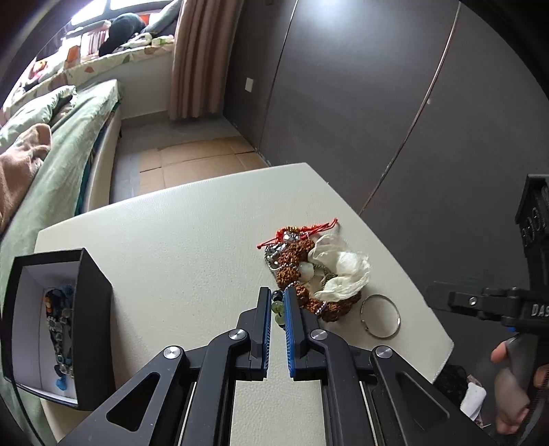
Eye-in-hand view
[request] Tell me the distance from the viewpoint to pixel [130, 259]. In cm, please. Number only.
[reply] 17.1
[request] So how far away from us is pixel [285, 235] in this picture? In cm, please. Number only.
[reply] 22.0
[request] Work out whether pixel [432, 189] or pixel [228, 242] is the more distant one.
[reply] pixel [432, 189]
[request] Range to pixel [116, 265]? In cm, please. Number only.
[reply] 16.3
